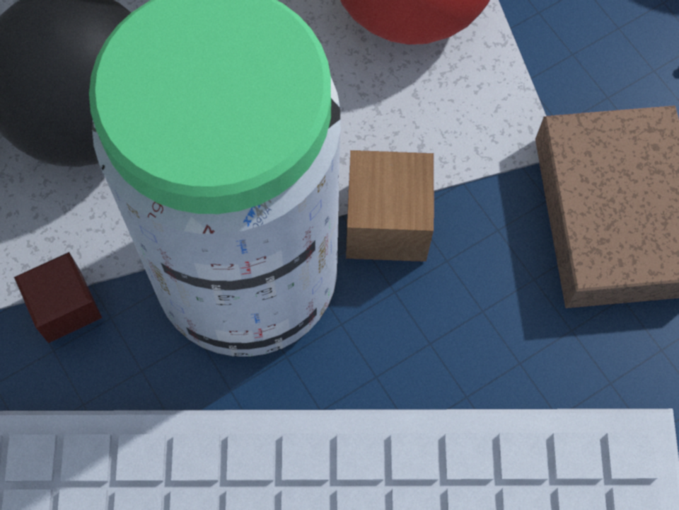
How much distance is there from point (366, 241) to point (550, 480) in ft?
0.354

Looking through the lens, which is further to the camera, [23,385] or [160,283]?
[23,385]

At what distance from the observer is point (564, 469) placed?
0.380 m

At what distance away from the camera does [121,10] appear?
0.401 m

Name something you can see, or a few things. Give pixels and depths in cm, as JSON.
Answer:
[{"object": "cube", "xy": [390, 205], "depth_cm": 39.8}]

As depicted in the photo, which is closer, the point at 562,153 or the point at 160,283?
the point at 160,283

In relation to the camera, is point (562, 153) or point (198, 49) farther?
point (562, 153)

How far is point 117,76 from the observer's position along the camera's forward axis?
0.287 meters

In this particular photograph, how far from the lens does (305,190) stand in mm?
297

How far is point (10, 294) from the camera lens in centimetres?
41.7

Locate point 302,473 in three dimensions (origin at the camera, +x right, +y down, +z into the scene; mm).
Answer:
(-13, 75, 378)

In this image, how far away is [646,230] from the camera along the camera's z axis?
40.7cm

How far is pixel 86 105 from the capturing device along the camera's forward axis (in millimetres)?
385

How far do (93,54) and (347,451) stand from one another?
0.164 metres

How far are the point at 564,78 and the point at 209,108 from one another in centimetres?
21.6

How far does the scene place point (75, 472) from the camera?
37.8 cm

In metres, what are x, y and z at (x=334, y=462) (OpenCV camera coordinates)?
(-0.002, 0.072, 0.383)

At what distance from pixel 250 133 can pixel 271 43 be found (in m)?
0.027
